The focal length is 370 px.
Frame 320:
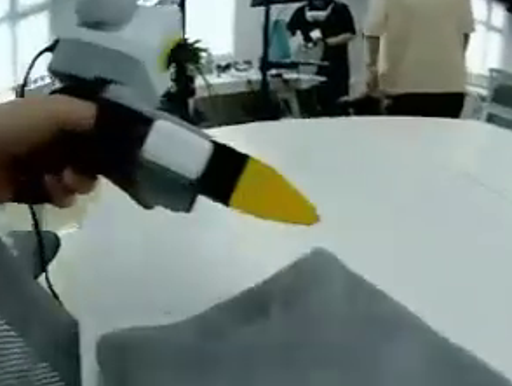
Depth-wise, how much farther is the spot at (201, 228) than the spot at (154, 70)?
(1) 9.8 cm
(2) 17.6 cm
2
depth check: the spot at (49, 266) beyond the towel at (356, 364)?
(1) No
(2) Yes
2
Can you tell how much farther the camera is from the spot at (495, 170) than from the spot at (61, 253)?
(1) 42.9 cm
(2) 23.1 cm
2
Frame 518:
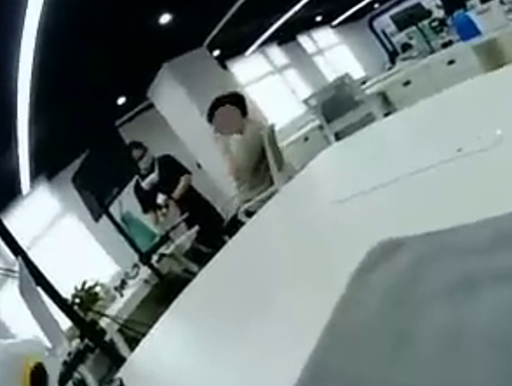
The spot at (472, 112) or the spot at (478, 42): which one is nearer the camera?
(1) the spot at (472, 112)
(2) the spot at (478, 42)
1
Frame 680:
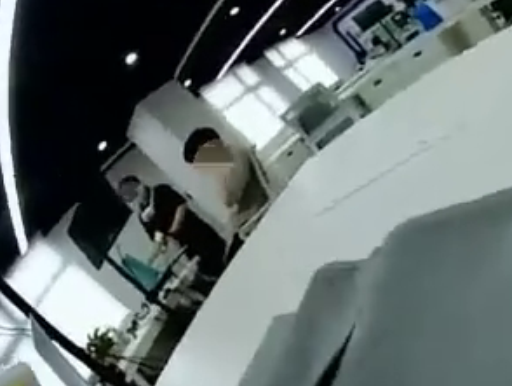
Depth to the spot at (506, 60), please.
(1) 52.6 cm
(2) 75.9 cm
1
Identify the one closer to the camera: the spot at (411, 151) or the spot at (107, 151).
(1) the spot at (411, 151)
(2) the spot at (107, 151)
1
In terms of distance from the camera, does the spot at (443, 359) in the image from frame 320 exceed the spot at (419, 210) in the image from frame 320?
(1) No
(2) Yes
1
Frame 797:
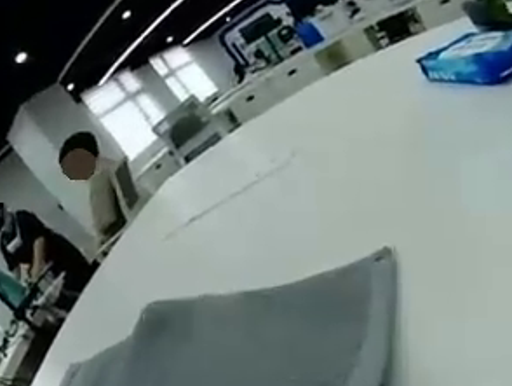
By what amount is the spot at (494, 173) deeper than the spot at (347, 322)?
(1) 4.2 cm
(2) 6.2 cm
1
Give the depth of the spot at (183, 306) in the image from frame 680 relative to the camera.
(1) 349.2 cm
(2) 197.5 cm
2
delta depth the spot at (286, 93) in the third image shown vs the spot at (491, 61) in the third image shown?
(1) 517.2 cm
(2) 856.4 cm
1
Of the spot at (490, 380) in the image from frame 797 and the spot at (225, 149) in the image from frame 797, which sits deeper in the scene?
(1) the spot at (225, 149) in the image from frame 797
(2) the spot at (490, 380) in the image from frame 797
1
